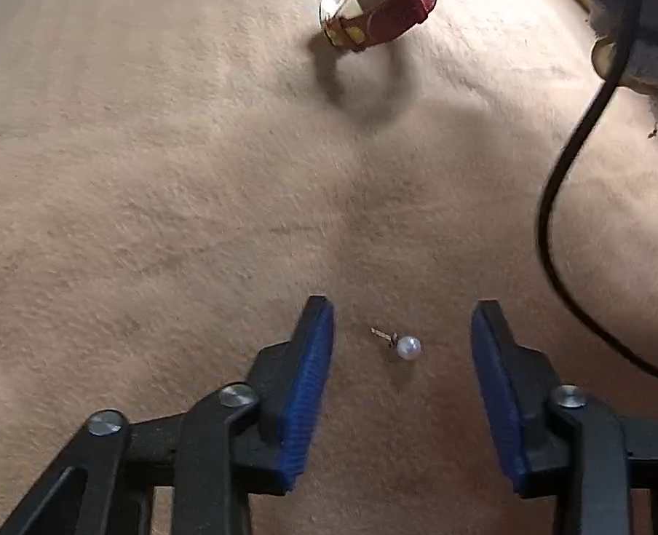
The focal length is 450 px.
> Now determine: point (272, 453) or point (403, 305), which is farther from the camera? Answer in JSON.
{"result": "point (403, 305)"}
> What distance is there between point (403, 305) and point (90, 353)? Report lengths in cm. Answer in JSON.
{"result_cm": 11.8}
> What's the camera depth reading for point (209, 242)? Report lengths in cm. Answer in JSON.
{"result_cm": 16.6}
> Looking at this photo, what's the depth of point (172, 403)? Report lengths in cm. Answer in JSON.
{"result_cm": 14.3}
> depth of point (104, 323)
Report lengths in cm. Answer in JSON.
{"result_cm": 14.9}
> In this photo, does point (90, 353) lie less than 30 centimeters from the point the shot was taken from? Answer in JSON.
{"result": true}
